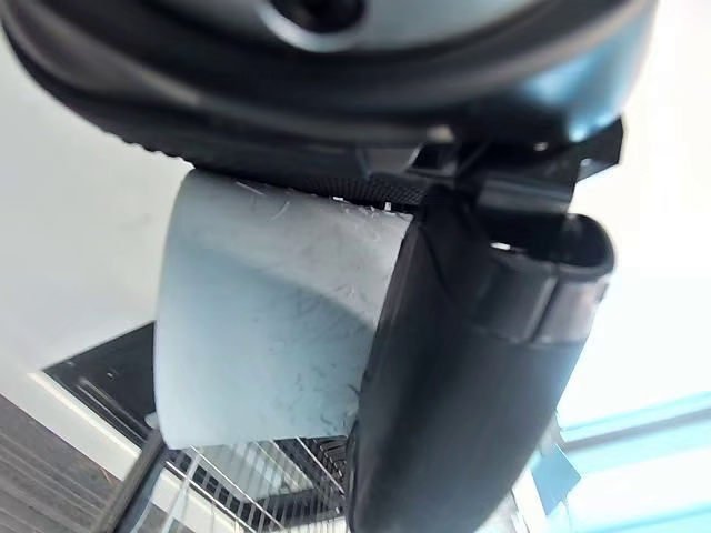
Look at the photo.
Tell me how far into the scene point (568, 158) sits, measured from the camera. In this image, the depth of point (568, 158) is roughly 53 millimetres.
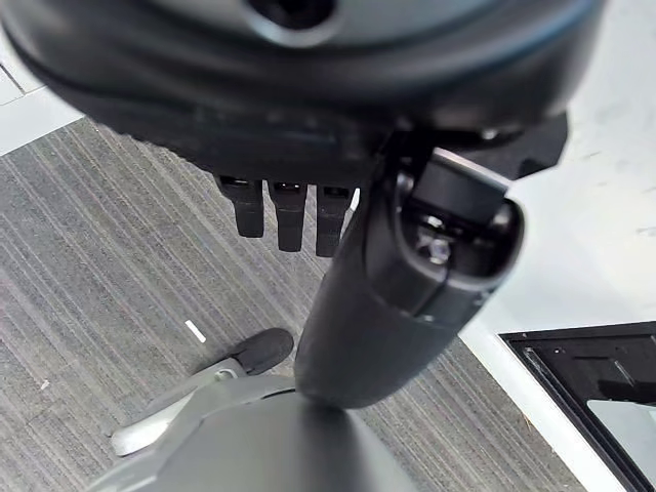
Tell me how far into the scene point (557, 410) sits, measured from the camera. In this image, the depth of point (557, 410) is roughly 664 millimetres.
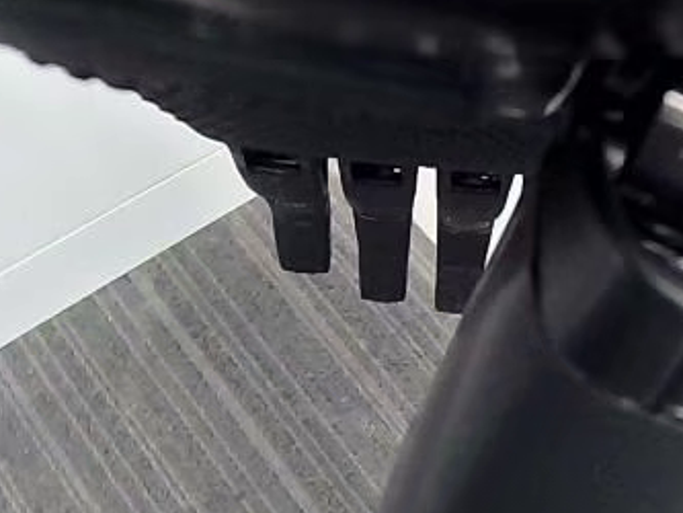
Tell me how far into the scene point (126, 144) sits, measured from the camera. In this image, the depth of point (126, 144) is roughly 626 millimetres.
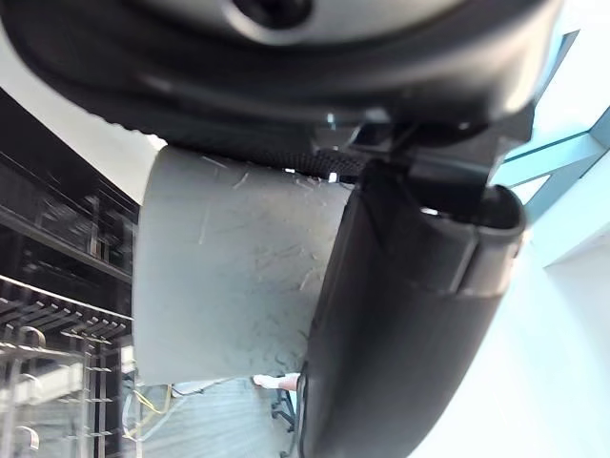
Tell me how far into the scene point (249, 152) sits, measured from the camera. In this image, the depth of point (249, 152) is roughly 71 millimetres.
